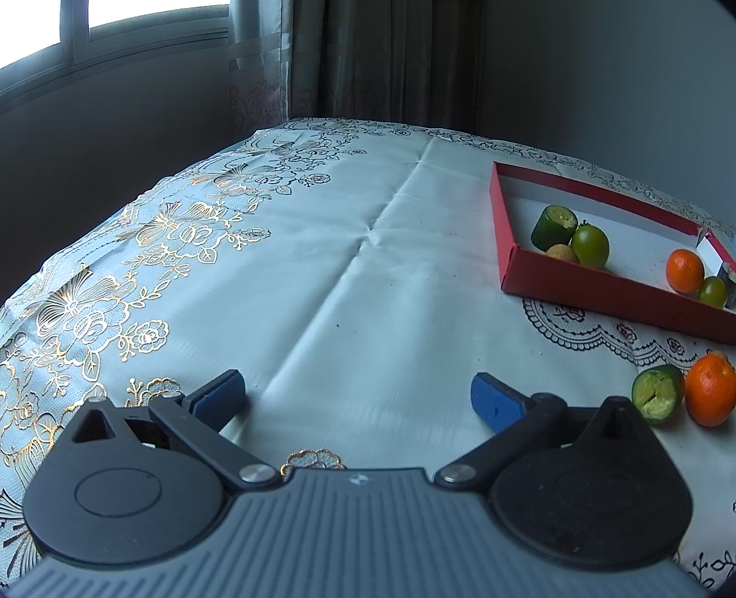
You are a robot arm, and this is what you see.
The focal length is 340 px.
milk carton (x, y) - not in the image
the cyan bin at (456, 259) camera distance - not in this picture
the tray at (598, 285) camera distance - 18.1cm
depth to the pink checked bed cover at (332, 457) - not in frame
